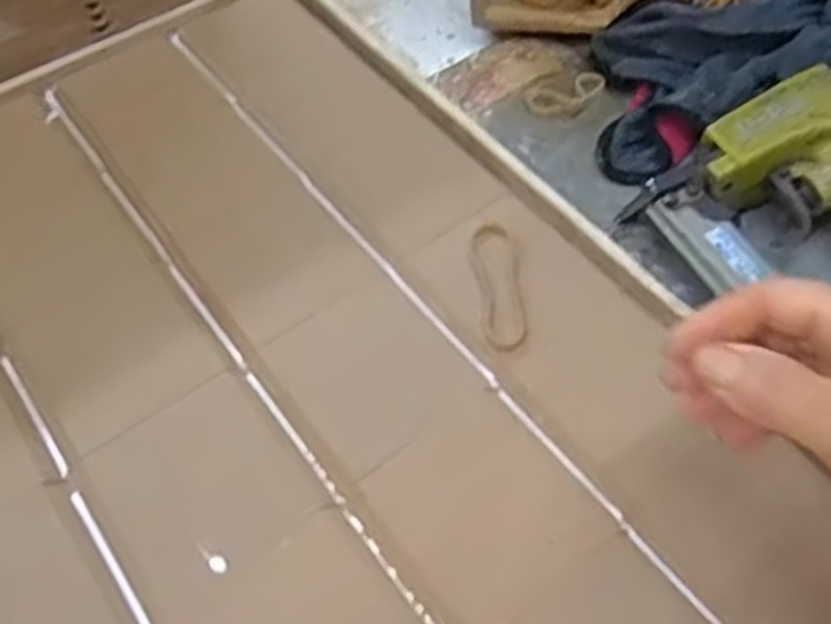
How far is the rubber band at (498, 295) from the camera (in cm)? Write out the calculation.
Endpoints: (485, 222), (511, 351)
Physical size: about 6.5 cm
Size in pixels = sqrt((511 - 485)^2 + (351 - 222)^2) = 132 px
Focal length: about 910 px
Depth = focal length * physical size / size in pixels = 910 * 6.5 / 132 = 44.8 cm
